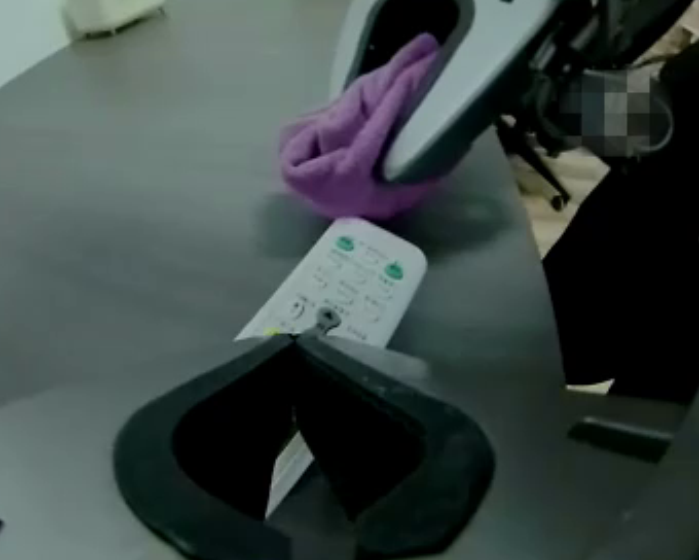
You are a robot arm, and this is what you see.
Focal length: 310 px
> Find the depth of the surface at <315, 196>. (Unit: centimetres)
Depth: 12.8 centimetres.
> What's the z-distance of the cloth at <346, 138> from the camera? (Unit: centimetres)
It's about 11.8 centimetres away.
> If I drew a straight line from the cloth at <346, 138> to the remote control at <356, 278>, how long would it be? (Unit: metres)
approx 0.061 metres
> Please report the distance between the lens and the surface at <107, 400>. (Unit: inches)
Depth: 4.6 inches.
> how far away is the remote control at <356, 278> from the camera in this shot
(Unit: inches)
Depth: 5.6 inches.
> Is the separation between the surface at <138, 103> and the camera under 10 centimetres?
no
